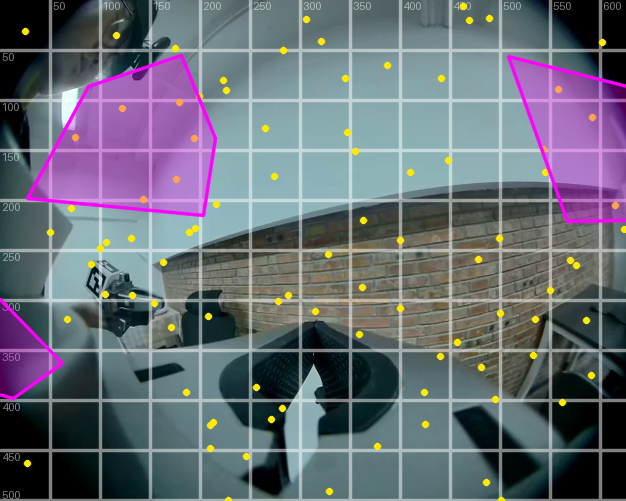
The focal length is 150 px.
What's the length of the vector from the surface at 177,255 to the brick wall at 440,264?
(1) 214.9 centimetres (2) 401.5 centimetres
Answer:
1
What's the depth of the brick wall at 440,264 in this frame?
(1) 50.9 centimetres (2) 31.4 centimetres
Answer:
1
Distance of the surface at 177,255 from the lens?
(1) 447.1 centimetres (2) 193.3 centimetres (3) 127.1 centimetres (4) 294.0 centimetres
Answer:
3
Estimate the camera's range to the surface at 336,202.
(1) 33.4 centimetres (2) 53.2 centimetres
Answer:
2
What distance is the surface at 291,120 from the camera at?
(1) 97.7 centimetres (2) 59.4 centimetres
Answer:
2
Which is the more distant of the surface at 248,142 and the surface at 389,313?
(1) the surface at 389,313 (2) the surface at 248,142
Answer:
2
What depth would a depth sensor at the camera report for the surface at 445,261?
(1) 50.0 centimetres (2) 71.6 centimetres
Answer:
1
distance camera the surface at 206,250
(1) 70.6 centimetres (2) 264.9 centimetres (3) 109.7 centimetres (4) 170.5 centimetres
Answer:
3
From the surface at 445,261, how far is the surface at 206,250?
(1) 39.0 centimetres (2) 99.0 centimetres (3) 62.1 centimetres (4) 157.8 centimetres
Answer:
4
